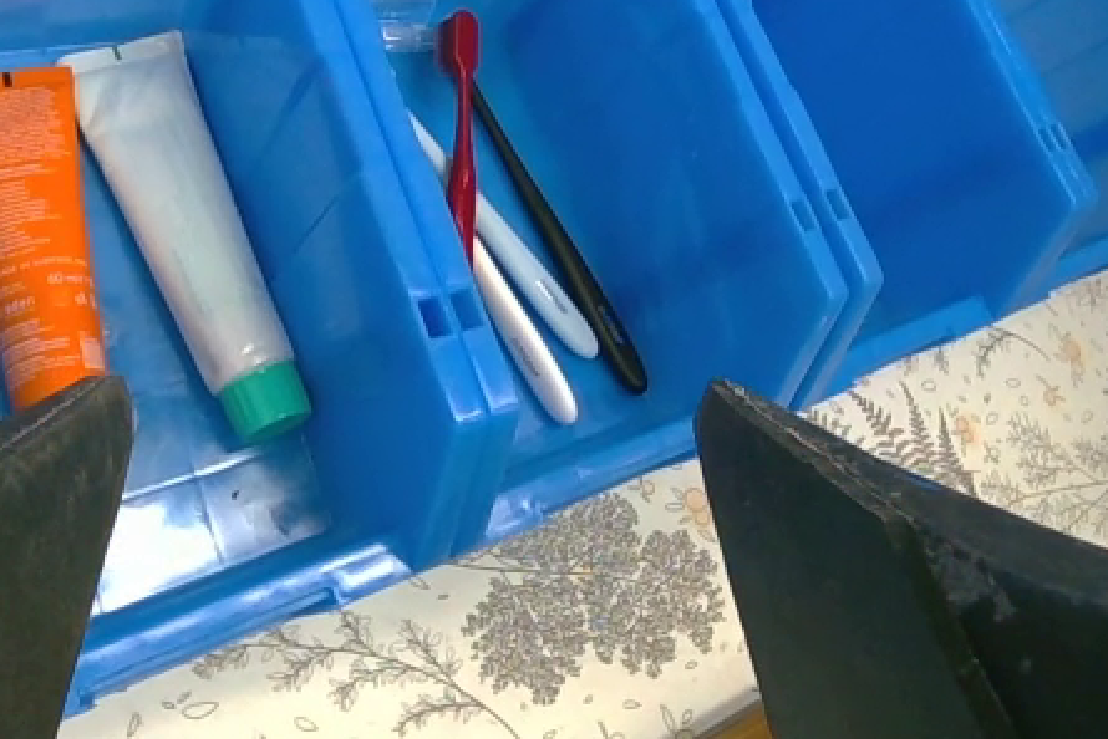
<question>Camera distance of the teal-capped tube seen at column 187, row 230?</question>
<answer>0.340 m</answer>
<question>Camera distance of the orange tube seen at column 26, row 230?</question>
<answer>0.316 m</answer>
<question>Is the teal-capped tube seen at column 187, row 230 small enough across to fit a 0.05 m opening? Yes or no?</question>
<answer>yes</answer>
